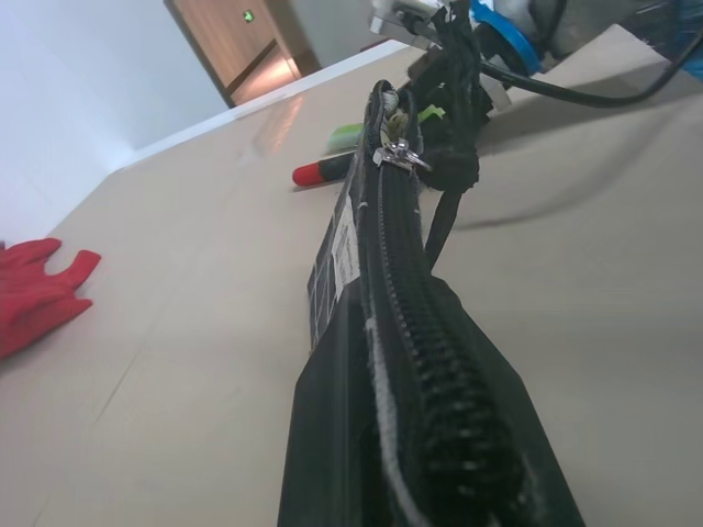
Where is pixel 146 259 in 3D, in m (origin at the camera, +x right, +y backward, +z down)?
(-0.215, -0.458, 0.000)

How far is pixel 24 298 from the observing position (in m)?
0.39

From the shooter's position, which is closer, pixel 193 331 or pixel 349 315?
pixel 349 315

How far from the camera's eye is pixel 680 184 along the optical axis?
21.2cm

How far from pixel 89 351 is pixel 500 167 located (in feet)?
1.16

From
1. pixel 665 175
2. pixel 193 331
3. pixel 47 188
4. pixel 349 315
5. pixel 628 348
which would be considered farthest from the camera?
pixel 47 188

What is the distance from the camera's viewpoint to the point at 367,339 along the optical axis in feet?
0.22

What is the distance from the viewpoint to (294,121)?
0.60m

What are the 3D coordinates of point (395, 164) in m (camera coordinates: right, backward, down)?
(0.010, -0.098, -0.022)

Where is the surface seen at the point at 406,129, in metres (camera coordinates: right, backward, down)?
(0.014, -0.109, -0.033)

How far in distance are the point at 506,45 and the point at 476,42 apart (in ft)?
0.38

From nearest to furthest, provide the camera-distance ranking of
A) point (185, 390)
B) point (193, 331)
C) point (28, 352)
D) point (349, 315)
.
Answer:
point (349, 315) → point (185, 390) → point (193, 331) → point (28, 352)

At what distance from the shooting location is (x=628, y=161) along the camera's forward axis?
9.48 inches

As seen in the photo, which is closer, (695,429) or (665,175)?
(695,429)

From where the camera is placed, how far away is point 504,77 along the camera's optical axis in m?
0.26

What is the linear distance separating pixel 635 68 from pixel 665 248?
18.7 cm

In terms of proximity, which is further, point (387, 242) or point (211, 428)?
point (211, 428)

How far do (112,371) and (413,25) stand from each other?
31.1 centimetres

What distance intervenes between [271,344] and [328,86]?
514 millimetres

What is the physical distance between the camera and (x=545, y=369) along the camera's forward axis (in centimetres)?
17.2

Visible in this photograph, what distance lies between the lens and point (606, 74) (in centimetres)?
31.7

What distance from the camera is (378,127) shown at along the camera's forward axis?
0.11 m

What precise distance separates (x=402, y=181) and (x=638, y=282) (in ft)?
0.47
